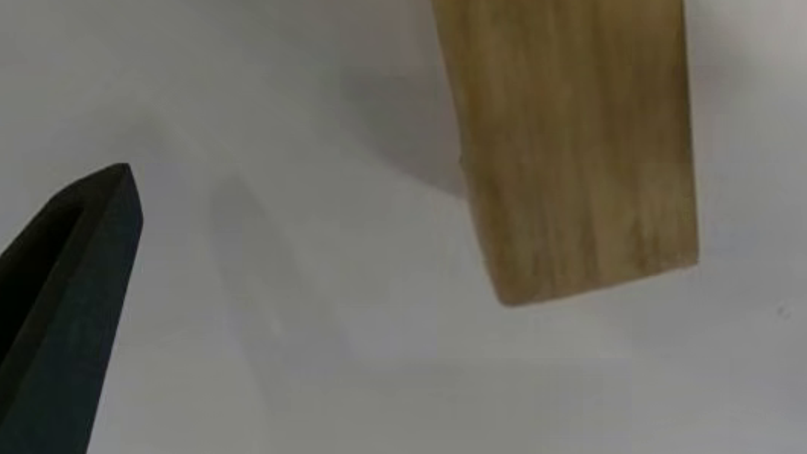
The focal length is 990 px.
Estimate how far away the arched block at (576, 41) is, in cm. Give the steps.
True span ~ 2.9 cm
Edges: (447, 69), (683, 19)
Apparent span = sqrt((683 - 447)**2 + (69 - 19)**2) = 241 px
Depth = focal length * true span / apparent span = 990 * 2.9 / 241 = 11.9 cm
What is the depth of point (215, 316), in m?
0.169
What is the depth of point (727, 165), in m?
0.165
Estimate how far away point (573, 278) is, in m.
0.136
